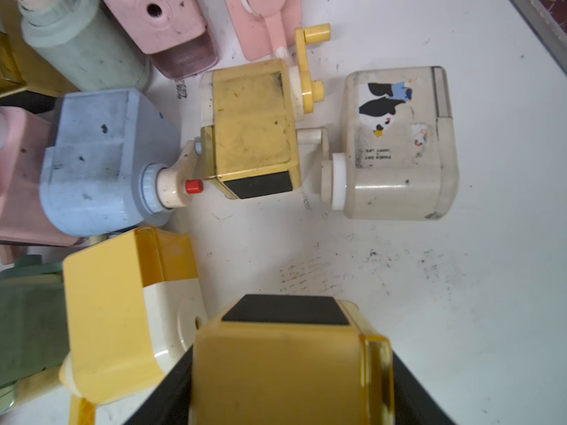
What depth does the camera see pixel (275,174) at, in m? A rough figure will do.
0.15
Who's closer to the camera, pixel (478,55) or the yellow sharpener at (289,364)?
yellow sharpener at (289,364)
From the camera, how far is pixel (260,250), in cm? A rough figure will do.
18
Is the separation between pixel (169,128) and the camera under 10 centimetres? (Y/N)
N
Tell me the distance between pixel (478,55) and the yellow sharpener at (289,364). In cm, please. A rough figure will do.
26
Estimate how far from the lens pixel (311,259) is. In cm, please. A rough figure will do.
17
